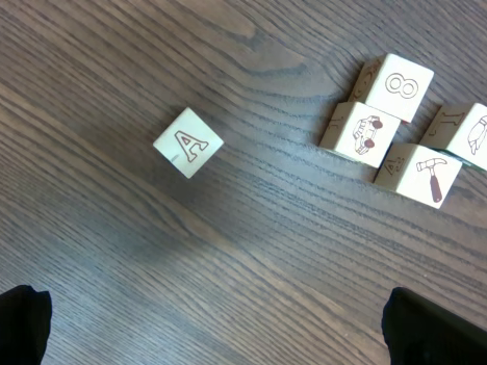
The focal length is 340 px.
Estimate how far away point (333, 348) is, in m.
0.252
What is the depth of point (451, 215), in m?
0.234
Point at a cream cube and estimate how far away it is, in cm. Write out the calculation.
Pixel: (187, 144)
Endpoints: (170, 161), (206, 124)
Apparent span = sqrt((206 - 170)**2 + (161 - 124)**2) = 52 px
Physical span ~ 3.0 cm
Distance from the camera = focal length * physical span / apparent span = 340 * 3.0 / 52 = 19.6 cm
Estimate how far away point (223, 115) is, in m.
0.220
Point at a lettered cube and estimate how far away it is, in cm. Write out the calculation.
Pixel: (361, 130)
Endpoints: (330, 120), (388, 145)
Apparent span = sqrt((388 - 330)**2 + (145 - 120)**2) = 63 px
Physical span ~ 3.6 cm
Distance from the camera = focal length * physical span / apparent span = 340 * 3.6 / 63 = 19.4 cm
